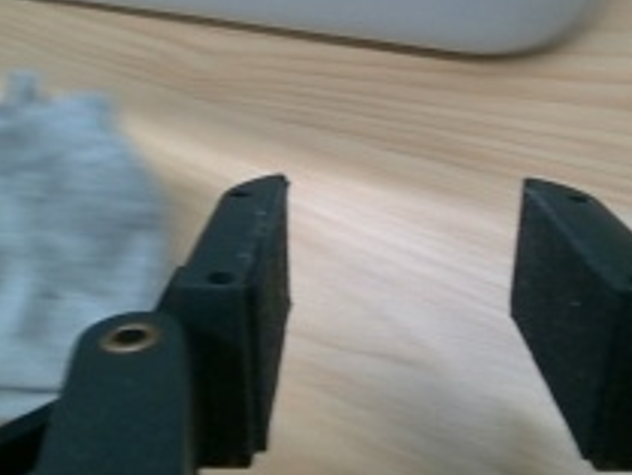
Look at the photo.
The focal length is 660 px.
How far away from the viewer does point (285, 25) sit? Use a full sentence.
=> Point (285, 25) sits 198 mm from the camera.
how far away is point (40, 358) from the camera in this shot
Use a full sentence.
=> The camera is separated from point (40, 358) by 149 mm.
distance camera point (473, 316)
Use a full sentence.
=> The camera's distance to point (473, 316) comes out to 137 mm.
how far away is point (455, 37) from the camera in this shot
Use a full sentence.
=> The image puts point (455, 37) at a depth of 171 mm.
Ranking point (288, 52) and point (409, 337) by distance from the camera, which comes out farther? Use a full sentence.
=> Of the two, point (288, 52) and point (409, 337), the farther is point (288, 52).
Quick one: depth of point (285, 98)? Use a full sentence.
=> Point (285, 98) sits 188 mm from the camera.
